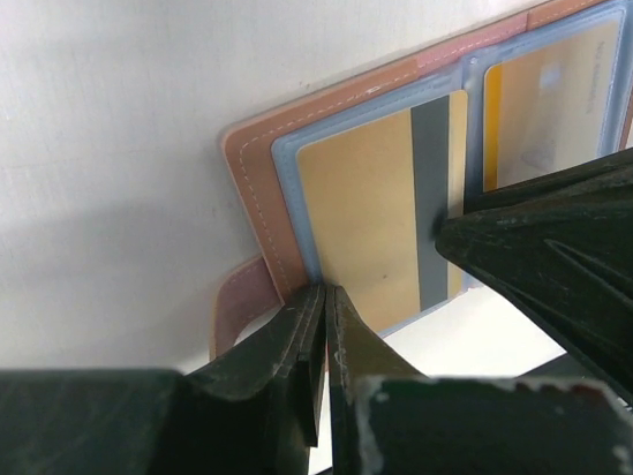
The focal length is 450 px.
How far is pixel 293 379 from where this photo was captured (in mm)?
85

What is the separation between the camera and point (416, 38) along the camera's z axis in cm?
12.2

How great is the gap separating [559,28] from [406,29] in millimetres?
55

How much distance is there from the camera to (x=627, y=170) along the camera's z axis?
11.5 cm

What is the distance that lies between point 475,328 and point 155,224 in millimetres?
154

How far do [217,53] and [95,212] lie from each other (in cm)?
4.6

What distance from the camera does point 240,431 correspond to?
4.9cm

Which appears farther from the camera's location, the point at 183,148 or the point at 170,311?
the point at 170,311

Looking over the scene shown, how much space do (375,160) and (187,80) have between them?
0.054m

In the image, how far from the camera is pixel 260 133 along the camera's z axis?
0.112 metres

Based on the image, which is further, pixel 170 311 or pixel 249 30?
pixel 170 311

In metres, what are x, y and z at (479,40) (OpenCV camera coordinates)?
(0.047, -0.057, 0.128)

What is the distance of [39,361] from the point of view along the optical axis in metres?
0.119

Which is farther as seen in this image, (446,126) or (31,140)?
(446,126)

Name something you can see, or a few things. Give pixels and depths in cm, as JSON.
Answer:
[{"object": "tan-brown card holder", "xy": [257, 179], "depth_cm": 11.7}]

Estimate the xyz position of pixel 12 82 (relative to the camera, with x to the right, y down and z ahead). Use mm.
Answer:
(-58, -30, 88)

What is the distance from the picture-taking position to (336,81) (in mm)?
118

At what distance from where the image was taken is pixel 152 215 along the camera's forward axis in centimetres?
11.3
